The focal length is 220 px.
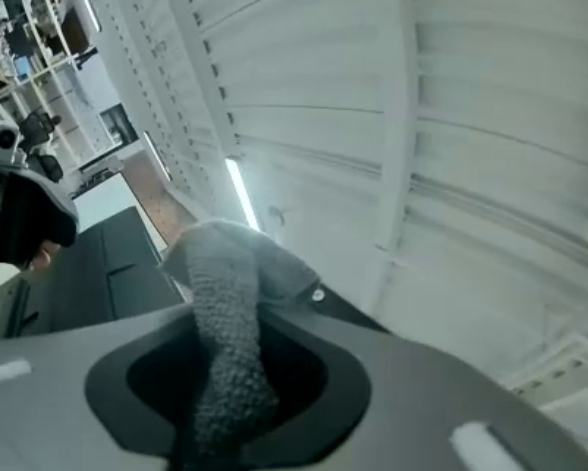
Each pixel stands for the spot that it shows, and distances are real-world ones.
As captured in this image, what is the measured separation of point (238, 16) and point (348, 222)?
5.820 ft

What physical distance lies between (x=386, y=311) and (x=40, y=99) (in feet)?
20.22

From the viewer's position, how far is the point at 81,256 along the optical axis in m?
0.37

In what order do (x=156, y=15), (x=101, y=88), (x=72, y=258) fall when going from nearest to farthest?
(x=72, y=258) < (x=156, y=15) < (x=101, y=88)

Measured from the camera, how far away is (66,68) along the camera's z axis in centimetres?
193.1

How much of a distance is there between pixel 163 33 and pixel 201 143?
1.61m

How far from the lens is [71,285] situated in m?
0.30

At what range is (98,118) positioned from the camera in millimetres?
2842

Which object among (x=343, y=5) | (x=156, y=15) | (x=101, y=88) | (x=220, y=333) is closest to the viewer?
(x=220, y=333)

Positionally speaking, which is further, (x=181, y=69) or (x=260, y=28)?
(x=181, y=69)

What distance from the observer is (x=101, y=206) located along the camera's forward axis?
1.77m

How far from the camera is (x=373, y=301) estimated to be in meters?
2.19

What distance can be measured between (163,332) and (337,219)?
1.86 metres

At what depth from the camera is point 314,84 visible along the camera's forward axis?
3.830ft

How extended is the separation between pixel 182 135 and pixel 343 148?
290.4 centimetres

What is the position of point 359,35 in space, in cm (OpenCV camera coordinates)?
(37.9, -91.8, 81.3)

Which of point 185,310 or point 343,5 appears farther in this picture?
point 343,5

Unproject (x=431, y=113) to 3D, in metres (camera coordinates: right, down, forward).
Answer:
(0.680, -0.528, 0.907)

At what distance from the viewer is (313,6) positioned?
31.37 inches

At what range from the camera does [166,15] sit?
1.35 meters

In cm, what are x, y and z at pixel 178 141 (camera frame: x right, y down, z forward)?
(-189.2, -153.6, 307.9)

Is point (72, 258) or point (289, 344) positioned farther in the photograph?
point (72, 258)

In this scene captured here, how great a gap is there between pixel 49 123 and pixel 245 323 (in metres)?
4.05
